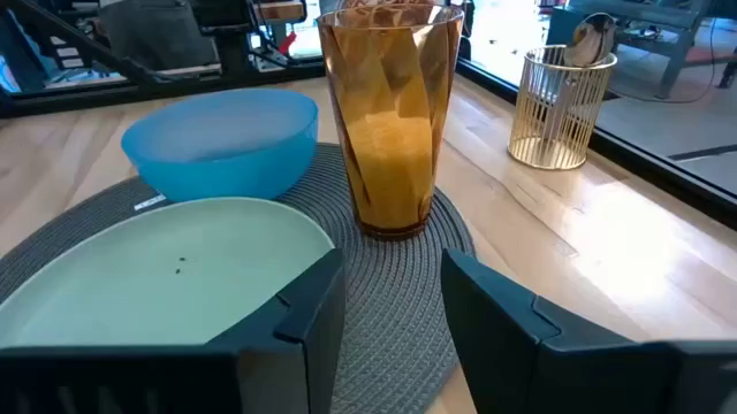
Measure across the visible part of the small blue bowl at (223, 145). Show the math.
Actual span: about 16.8 cm
Edges: (122, 147), (316, 142)
Span in the image = sqrt((316 - 122)^2 + (147 - 142)^2) = 194 px
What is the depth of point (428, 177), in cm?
27.9
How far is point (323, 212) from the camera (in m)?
0.335
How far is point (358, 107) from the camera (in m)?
0.233
